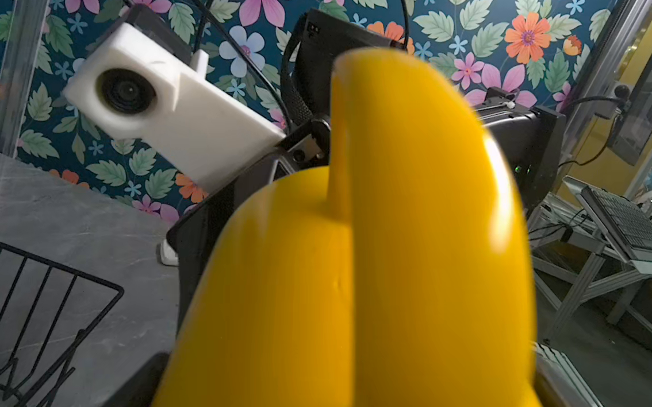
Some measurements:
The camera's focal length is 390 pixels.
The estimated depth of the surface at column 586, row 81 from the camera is 27 in.
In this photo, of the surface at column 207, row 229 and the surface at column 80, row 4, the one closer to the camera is the surface at column 207, row 229.
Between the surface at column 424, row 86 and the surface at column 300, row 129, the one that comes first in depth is the surface at column 424, row 86.
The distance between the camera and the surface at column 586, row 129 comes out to 28 in.
